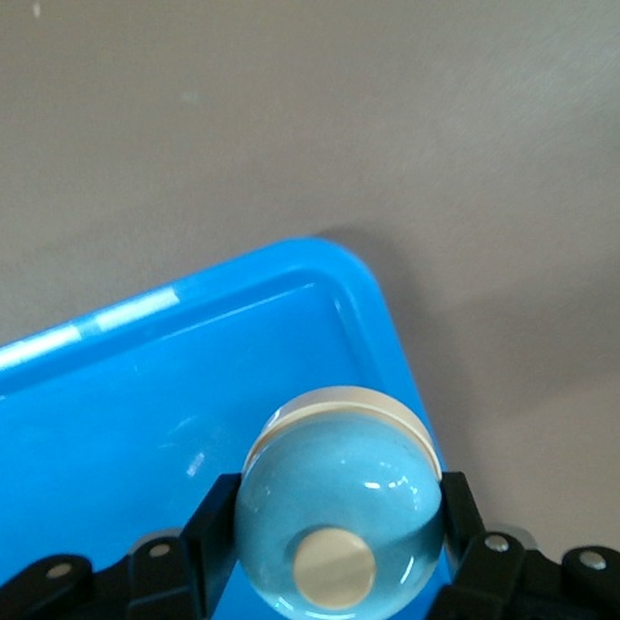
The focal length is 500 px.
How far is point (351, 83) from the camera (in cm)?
23.7
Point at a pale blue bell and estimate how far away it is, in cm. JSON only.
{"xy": [340, 516], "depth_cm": 11.9}
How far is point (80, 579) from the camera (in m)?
0.102
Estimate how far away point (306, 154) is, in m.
0.243
